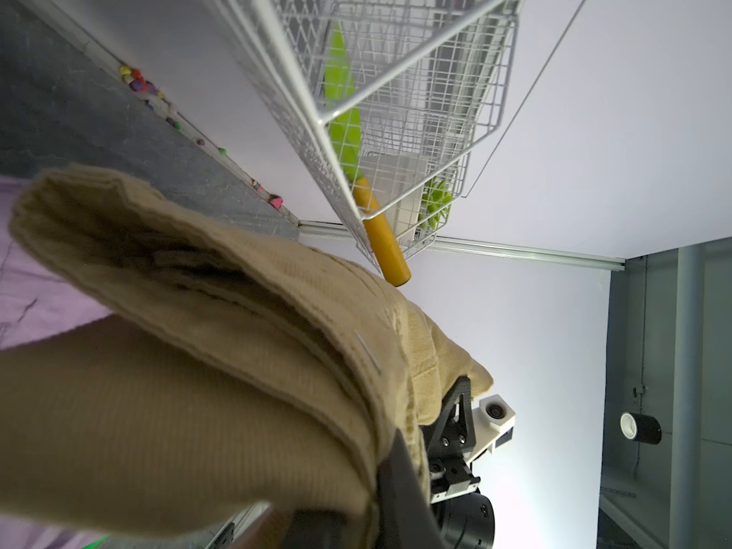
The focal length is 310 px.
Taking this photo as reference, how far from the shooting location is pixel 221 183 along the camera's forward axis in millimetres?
536

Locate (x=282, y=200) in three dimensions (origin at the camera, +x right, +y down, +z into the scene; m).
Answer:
(-0.221, -0.182, 0.792)

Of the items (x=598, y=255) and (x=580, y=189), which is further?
(x=598, y=255)

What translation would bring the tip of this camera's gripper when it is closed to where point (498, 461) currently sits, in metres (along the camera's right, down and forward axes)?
(0.365, 0.428, 0.772)

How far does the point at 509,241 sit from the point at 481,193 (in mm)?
329

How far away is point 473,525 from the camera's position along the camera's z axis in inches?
12.77

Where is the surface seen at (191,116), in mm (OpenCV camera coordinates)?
(-263, -221, 442)

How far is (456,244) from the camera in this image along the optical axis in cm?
93.1

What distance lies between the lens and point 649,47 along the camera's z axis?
0.958 feet

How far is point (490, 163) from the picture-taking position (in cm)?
51.1

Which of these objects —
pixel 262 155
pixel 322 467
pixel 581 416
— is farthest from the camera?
pixel 581 416

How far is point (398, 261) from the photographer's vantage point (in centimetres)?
29.6

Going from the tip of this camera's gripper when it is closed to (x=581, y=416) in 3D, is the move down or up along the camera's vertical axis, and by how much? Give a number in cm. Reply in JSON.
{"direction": "down", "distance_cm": 30.2}

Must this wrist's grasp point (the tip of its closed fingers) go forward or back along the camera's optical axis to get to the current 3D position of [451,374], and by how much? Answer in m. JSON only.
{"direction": "forward", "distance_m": 0.183}

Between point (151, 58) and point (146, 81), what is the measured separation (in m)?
0.051

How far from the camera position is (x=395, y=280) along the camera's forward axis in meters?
0.300

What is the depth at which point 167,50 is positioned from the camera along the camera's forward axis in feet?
1.030

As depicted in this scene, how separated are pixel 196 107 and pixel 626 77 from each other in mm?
514

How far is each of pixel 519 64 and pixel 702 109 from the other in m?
0.213

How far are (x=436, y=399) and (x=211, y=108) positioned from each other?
451 mm

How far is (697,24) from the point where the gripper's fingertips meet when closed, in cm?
40.7

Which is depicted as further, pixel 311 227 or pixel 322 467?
pixel 311 227

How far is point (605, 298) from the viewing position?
2.885 ft

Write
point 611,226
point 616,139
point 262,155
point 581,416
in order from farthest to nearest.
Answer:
point 581,416, point 611,226, point 262,155, point 616,139

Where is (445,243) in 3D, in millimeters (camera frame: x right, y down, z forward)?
(236, -89, 937)

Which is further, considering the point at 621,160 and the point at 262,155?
the point at 262,155

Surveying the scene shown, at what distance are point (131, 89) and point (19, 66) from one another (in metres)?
0.113
